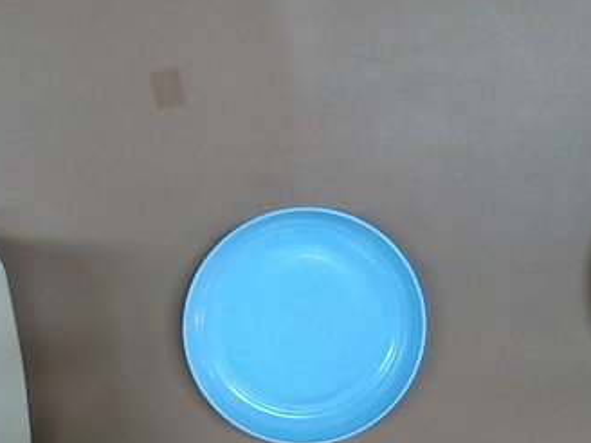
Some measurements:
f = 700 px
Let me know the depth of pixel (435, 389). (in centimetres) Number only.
60.8
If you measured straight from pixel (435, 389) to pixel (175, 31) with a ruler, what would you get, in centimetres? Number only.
37.1
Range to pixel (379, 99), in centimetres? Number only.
59.5
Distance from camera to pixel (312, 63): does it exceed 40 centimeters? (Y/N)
Y
